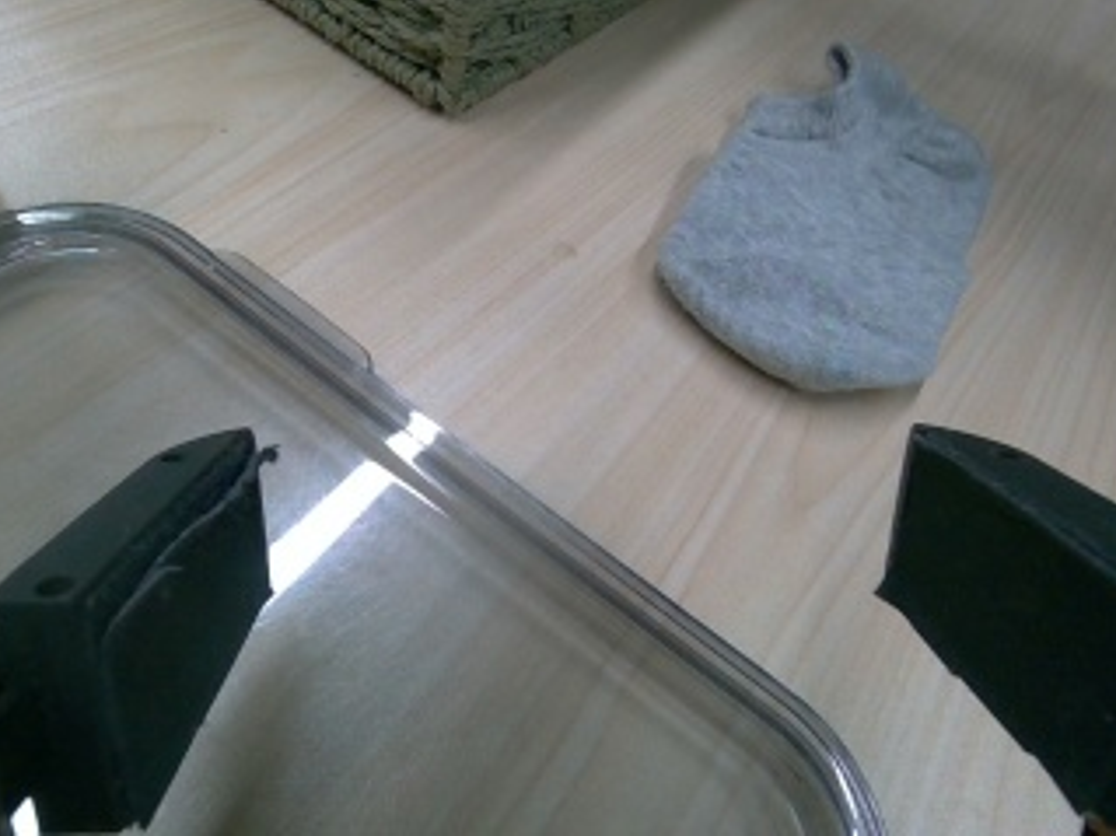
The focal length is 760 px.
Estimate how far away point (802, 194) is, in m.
0.224
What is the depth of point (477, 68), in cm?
20.3
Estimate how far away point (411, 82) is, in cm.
20.5
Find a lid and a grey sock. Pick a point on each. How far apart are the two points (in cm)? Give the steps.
Lid: at (474, 690), depth ≈ 12.6 cm
Grey sock: at (827, 229), depth ≈ 21.8 cm
Difference in the image plane ≈ 14.0 cm
Depth difference = 21.8 − 12.6 = 9.2 cm
Total distance = √(difference in the image plane² + depth difference²) = √(14.0² + 9.2²) = 16.8 cm
